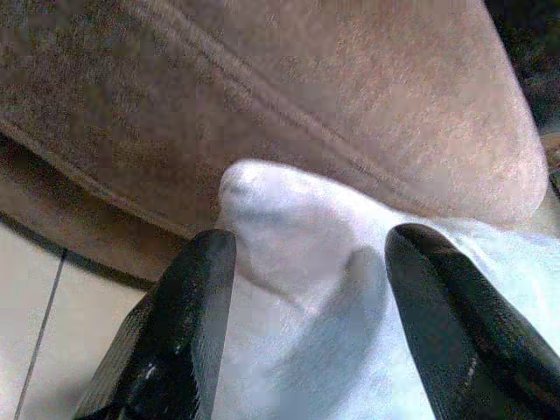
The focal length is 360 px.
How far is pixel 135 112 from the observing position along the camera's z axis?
0.515ft

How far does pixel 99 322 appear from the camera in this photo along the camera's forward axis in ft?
1.242

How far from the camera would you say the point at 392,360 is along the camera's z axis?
0.376 ft

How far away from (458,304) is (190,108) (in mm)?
124

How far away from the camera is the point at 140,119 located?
0.527 ft

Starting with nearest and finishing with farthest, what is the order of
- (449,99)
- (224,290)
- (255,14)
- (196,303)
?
(196,303), (224,290), (255,14), (449,99)

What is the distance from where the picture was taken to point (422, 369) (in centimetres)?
8.6

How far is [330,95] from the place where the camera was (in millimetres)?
135

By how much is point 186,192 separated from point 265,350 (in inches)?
4.65

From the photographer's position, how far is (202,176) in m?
0.190

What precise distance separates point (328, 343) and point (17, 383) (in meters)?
0.346

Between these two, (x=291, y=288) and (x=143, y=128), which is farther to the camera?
(x=143, y=128)

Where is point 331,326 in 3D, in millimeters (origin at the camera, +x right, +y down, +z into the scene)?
(15, 37, 112)

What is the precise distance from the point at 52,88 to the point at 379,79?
13.9 cm

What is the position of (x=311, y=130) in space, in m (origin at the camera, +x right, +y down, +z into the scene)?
(0.012, -0.032, 0.143)

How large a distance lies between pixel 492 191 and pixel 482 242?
1.40 inches

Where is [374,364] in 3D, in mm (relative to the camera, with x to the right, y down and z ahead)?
(29, 49, 113)

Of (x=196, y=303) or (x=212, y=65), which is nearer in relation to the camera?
(x=196, y=303)

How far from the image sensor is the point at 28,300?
0.348m

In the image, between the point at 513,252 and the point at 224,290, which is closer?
the point at 224,290

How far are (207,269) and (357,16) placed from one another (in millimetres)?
108

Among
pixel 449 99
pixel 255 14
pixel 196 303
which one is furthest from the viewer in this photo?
pixel 449 99

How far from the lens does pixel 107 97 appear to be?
152mm
